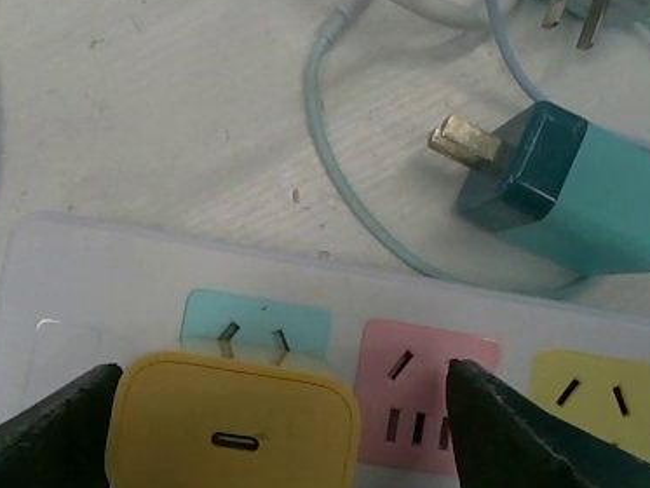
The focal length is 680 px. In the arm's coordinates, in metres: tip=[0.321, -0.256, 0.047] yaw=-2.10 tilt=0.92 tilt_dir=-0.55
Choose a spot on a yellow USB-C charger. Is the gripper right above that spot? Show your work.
Yellow USB-C charger: at (230, 438)
Where the gripper would land: (287, 372)
Offset right in the picture ≈ -0.010 m
Offset up in the picture ≈ -0.008 m
Picture right, in the arm's axes = (cos(yaw), sin(yaw)) = (cos(-2.10), sin(-2.10)) = (-0.505, -0.863)
Picture up, in the arm's axes = (-sin(yaw), cos(yaw)) = (0.863, -0.505)
Move = offset right * picture right + offset up * picture up = -0.010 * (-0.505, -0.863) + (-0.008) * (0.863, -0.505) = (-0.002, 0.013) m
Target = tip + move = (0.321, -0.256) + (-0.002, 0.013) = (0.319, -0.243) m
Length of the move = sqrt((-0.002)^2 + 0.013^2) = 0.013 m
Lined up (within 0.02 m)? 0.013 < 0.02, so yes
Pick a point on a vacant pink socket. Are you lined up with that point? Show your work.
Vacant pink socket: at (427, 394)
Where the gripper would land: (287, 372)
Offset right in the picture ≈ 0.033 m
Offset up in the picture ≈ -0.006 m
Picture right, in the arm's axes = (cos(yaw), sin(yaw)) = (cos(-2.10), sin(-2.10)) = (-0.505, -0.863)
Picture up, in the arm's axes = (-sin(yaw), cos(yaw)) = (0.863, -0.505)
Move = offset right * picture right + offset up * picture up = 0.033 * (-0.505, -0.863) + (-0.006) * (0.863, -0.505) = (-0.022, -0.025) m
Target = tip + move = (0.321, -0.256) + (-0.022, -0.025) = (0.299, -0.281) m
Length of the move = sqrt((-0.022)^2 + (-0.025)^2) = 0.033 m
Lined up (within 0.02 m)? 0.033 >= 0.02, so no
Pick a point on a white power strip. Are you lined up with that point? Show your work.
White power strip: at (70, 295)
Where the gripper would land: (287, 372)
Offset right in the picture ≈ -0.050 m
Offset up in the picture ≈ 0.017 m
Picture right, in the arm's axes = (cos(yaw), sin(yaw)) = (cos(-2.10), sin(-2.10)) = (-0.505, -0.863)
Picture up, in the arm's axes = (-sin(yaw), cos(yaw)) = (0.863, -0.505)
Move = offset right * picture right + offset up * picture up = -0.050 * (-0.505, -0.863) + 0.017 * (0.863, -0.505) = (0.040, 0.035) m
Target = tip + move = (0.321, -0.256) + (0.040, 0.035) = (0.361, -0.221) m
Length of the move = sqrt(0.040^2 + 0.035^2) = 0.053 m
Lined up (within 0.02 m)? 0.053 >= 0.02, so no
